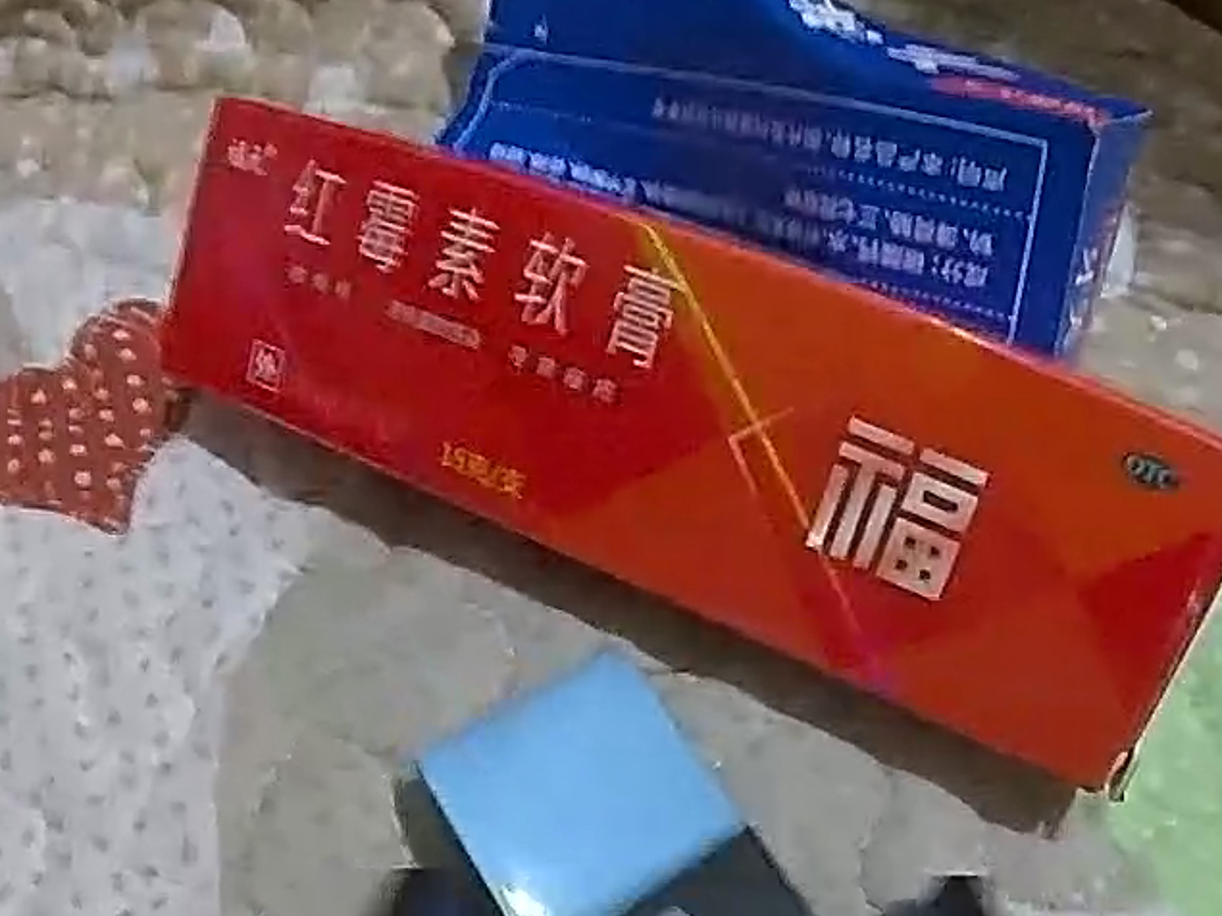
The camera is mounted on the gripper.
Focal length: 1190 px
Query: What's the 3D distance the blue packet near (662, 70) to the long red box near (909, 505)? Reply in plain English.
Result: Roughly 77 millimeters in a straight line.
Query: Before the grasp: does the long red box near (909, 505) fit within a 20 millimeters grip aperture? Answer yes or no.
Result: No.
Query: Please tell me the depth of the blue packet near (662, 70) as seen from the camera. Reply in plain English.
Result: Its depth is about 153 millimeters.
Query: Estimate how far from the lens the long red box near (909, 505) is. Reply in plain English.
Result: I'd say 119 millimeters.
